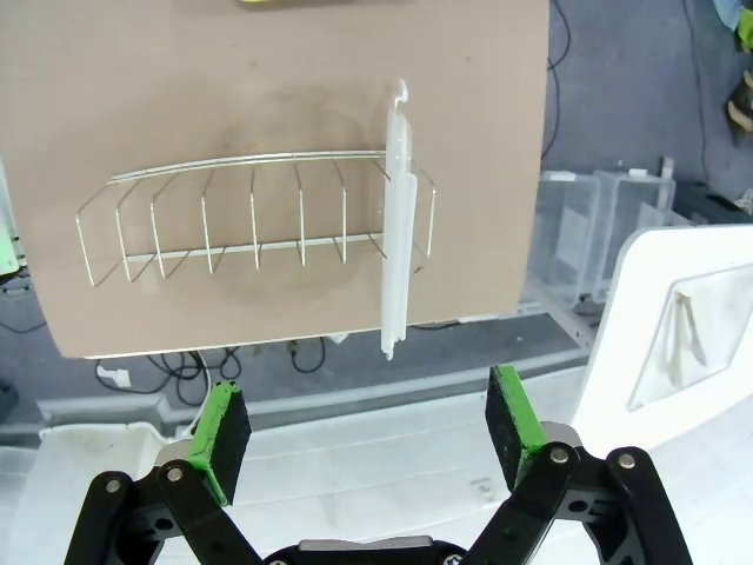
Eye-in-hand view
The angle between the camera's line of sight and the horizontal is 60 degrees.
